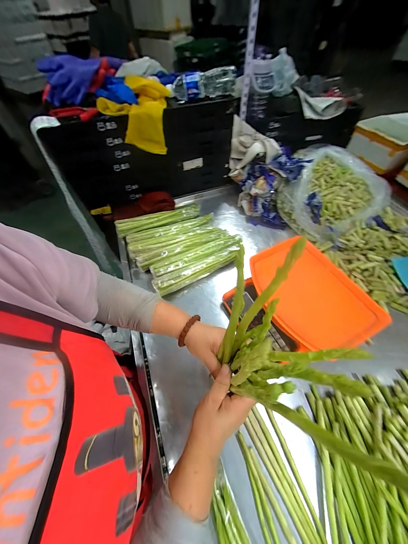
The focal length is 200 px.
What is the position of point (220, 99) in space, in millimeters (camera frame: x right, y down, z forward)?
(57, -581, 657)

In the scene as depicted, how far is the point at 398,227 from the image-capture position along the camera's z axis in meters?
0.69

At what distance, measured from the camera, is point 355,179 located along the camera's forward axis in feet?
2.52

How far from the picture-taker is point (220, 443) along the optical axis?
25.4 cm

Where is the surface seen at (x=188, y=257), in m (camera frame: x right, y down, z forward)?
(-0.052, -0.047, 0.634)

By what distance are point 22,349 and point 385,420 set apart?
0.59 m

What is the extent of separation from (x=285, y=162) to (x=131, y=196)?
1.956 ft

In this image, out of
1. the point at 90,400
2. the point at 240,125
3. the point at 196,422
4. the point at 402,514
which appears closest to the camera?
the point at 90,400

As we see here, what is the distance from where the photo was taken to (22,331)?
17.1 cm

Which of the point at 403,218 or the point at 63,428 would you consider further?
the point at 403,218

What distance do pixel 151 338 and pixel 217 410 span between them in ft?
1.02

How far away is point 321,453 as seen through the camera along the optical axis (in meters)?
0.39

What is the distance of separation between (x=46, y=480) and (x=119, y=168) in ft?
2.51

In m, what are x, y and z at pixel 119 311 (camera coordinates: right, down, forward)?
(-0.152, 0.071, 0.352)

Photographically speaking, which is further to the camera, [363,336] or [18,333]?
[363,336]

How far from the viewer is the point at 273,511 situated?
13.97 inches

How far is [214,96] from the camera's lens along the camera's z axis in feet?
2.17

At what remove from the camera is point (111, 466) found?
181 mm

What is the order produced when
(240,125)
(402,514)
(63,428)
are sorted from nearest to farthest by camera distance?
1. (63,428)
2. (402,514)
3. (240,125)

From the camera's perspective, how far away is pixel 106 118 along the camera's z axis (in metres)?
0.56

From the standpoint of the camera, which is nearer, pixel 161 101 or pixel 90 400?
pixel 90 400

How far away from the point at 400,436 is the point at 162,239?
0.73 meters

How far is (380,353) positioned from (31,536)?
0.69 meters
